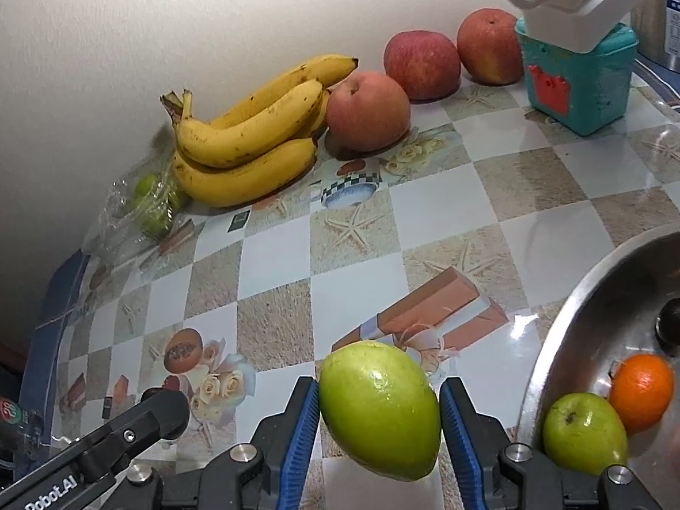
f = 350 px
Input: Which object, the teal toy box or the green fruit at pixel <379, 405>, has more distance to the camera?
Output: the teal toy box
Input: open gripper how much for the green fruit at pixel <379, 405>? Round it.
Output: 0.04 m
